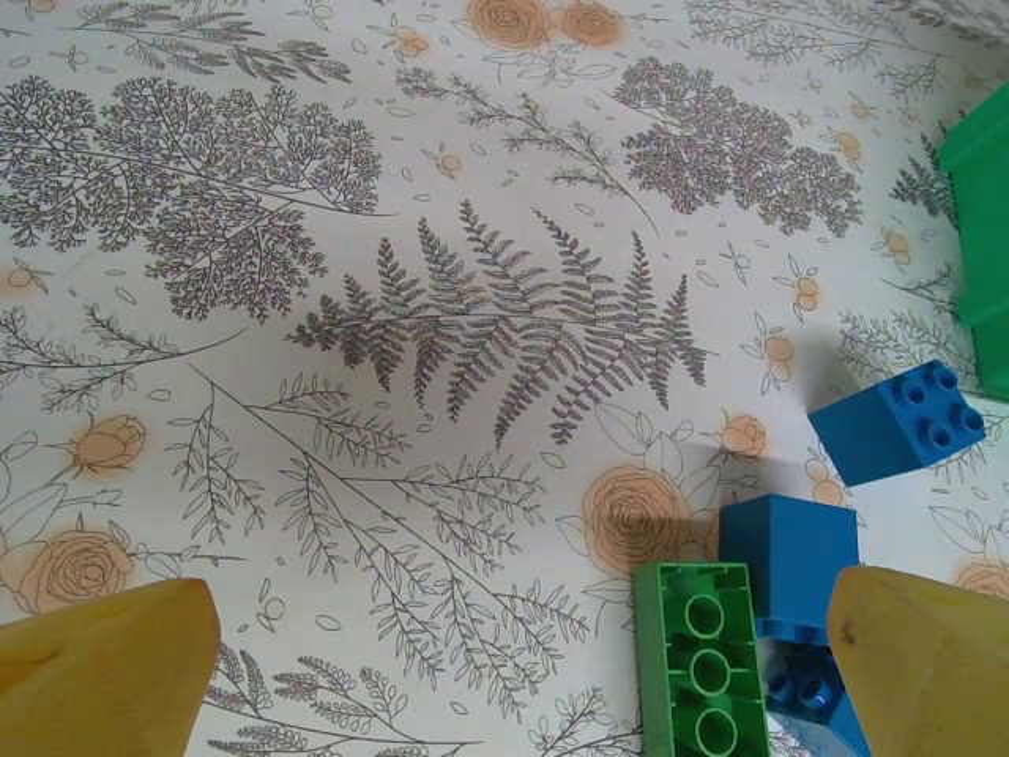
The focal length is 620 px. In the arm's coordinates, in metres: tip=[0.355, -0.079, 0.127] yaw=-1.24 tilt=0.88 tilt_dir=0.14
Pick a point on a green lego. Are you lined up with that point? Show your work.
Green lego: at (702, 697)
Spot straight below the gripper: (442, 624)
Gap right in the image ≈ 0.078 m
Gap up in the image ≈ -0.022 m
Image right, in the arm's axes = (cos(yaw), sin(yaw)) = (cos(-1.24), sin(-1.24)) = (0.325, -0.946)
Image up, in the arm's axes = (-sin(yaw), cos(yaw)) = (0.946, 0.325)
Move = gap right × image right + gap up × image up = 0.078 × (0.325, -0.946) + (-0.022) × (0.946, 0.325) = (0.005, -0.081) m
New position = tip + move = (0.355, -0.079) + (0.005, -0.081) = (0.360, -0.160) m
Distance to move = √(0.005² + (-0.081)²) = 0.081 m
Lined up (within 0.02 m)? 0.081 ≥ 0.02, so no
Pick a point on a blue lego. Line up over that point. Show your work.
Blue lego: at (908, 421)
Spot straight below the gripper: (442, 624)
Gap right in the image ≈ 0.153 m
Gap up in the image ≈ 0.063 m
Image right, in the arm's axes = (cos(yaw), sin(yaw)) = (cos(-1.24), sin(-1.24)) = (0.325, -0.946)
Image up, in the arm's axes = (-sin(yaw), cos(yaw)) = (0.946, 0.325)
Move = gap right × image right + gap up × image up = 0.153 × (0.325, -0.946) + 0.063 × (0.946, 0.325) = (0.109, -0.124) m
New position = tip + move = (0.355, -0.079) + (0.109, -0.124) = (0.464, -0.203) m
Distance to move = √(0.109² + (-0.124)²) = 0.165 m
Lined up before the move (within 0.02 m)? 0.165 ≥ 0.02, so no
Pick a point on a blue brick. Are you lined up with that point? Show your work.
Blue brick: at (807, 697)
Spot straight below the gripper: (442, 624)
Gap right in the image ≈ 0.109 m
Gap up in the image ≈ -0.022 m
Image right, in the arm's axes = (cos(yaw), sin(yaw)) = (cos(-1.24), sin(-1.24)) = (0.325, -0.946)
Image up, in the arm's axes = (-sin(yaw), cos(yaw)) = (0.946, 0.325)
Move = gap right × image right + gap up × image up = 0.109 × (0.325, -0.946) + (-0.022) × (0.946, 0.325) = (0.015, -0.110) m
New position = tip + move = (0.355, -0.079) + (0.015, -0.110) = (0.370, -0.189) m
Distance to move = √(0.015² + (-0.110)²) = 0.111 m
Lined up (within 0.02 m)? 0.111 ≥ 0.02, so no
